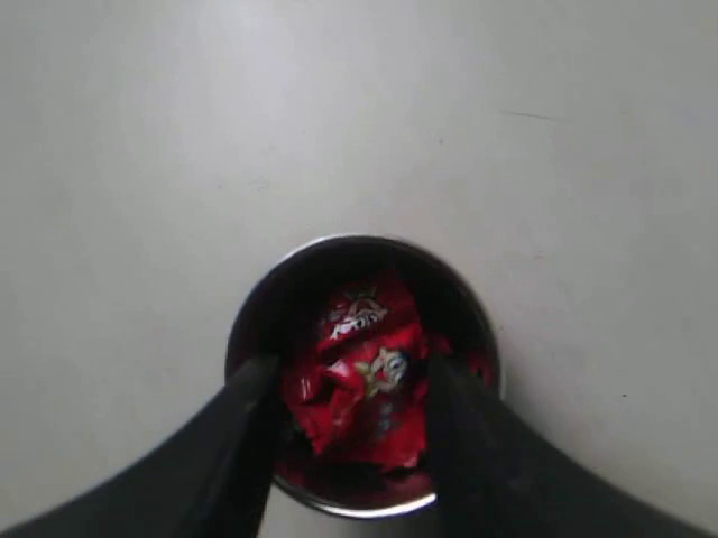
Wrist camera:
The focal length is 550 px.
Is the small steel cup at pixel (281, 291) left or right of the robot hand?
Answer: left
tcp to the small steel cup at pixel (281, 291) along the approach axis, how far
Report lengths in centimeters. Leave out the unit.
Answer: 3
